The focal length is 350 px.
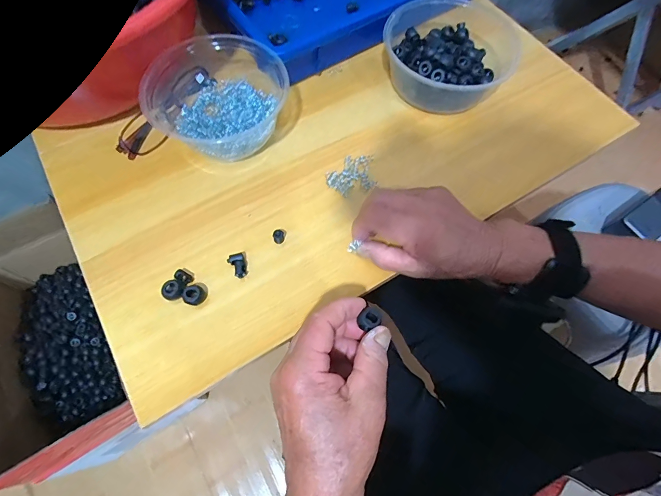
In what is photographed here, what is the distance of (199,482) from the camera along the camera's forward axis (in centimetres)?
67.0

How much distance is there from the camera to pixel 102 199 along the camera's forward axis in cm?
34.3

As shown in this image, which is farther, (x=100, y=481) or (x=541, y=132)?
(x=100, y=481)

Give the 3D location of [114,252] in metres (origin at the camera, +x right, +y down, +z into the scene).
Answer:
(-0.198, 0.004, 0.322)

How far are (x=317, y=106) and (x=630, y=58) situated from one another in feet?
3.910

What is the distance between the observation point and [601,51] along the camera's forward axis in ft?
3.932

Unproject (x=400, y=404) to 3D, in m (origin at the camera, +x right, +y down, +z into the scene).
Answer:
(0.073, 0.164, 0.367)

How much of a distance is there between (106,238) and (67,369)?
394mm

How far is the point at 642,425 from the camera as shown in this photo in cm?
33.7

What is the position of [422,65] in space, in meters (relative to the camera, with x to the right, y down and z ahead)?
(0.099, -0.197, 0.380)

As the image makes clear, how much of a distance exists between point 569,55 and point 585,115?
1.041 meters

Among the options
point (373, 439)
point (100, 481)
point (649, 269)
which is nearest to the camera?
point (373, 439)

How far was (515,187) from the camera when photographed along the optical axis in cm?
37.4

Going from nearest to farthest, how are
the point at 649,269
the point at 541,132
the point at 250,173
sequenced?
the point at 649,269, the point at 250,173, the point at 541,132

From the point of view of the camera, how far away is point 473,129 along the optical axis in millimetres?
399

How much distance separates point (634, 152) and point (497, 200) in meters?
0.997

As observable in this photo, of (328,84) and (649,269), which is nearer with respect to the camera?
(649,269)

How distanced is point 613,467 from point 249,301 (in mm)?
293

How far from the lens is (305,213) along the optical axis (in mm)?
345

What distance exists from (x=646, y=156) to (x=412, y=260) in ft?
3.774

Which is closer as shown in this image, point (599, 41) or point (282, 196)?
point (282, 196)

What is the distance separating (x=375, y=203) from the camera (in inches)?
11.87

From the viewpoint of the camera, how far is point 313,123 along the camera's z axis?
1.296 ft
